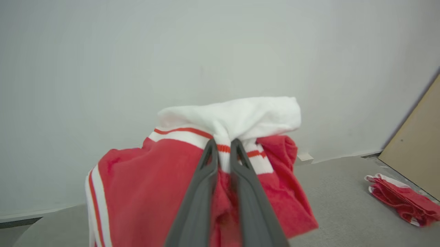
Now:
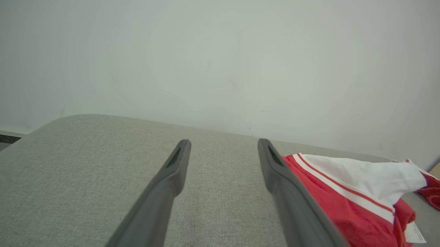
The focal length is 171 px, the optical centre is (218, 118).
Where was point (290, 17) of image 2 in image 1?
[263, 50]
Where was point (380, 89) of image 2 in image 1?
[353, 97]
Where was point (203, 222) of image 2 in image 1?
out of view
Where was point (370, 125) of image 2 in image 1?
[346, 128]
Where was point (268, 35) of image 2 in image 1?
[244, 71]
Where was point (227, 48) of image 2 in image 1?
[202, 93]
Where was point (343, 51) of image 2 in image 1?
[318, 72]
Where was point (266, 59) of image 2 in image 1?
[244, 94]
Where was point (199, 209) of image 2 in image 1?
out of view
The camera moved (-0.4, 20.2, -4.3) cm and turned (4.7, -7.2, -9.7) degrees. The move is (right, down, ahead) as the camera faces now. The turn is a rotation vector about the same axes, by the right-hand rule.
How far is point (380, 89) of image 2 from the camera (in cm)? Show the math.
Match in image 1: (353, 97)
Lens distortion: too large to triangulate
Estimated depth: about 70.6 cm
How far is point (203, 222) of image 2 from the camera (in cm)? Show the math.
Match in image 1: out of view, so can't triangulate
Estimated depth: about 19.7 cm
